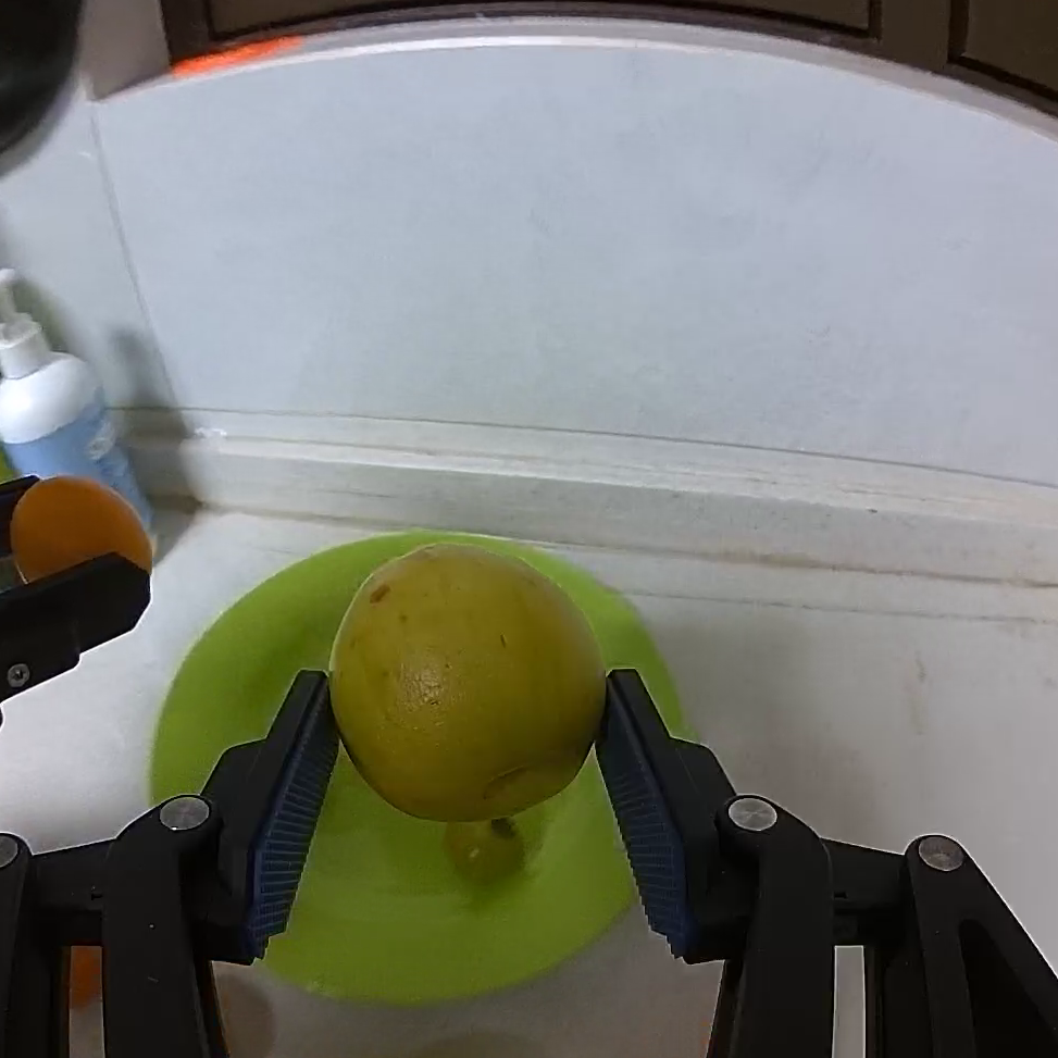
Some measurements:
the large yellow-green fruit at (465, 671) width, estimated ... 46 millimeters
